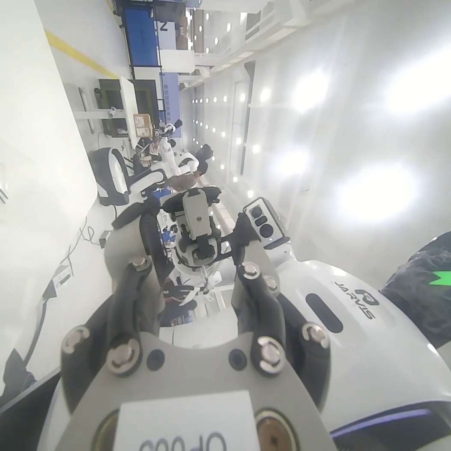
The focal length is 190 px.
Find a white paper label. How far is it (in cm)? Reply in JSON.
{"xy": [218, 422], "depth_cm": 4.9}
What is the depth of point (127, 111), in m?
1.707
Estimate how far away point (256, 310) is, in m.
0.077
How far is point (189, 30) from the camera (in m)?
5.241
